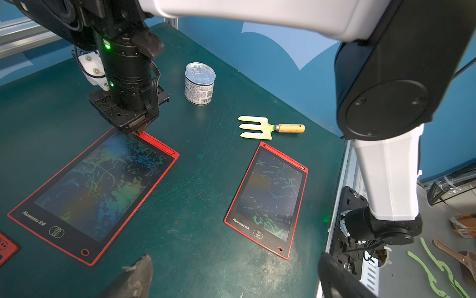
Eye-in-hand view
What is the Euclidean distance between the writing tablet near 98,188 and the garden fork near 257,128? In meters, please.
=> 0.360m
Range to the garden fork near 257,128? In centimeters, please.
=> 44.7cm
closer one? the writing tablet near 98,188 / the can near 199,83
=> The writing tablet
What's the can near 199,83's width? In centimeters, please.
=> 6.8cm
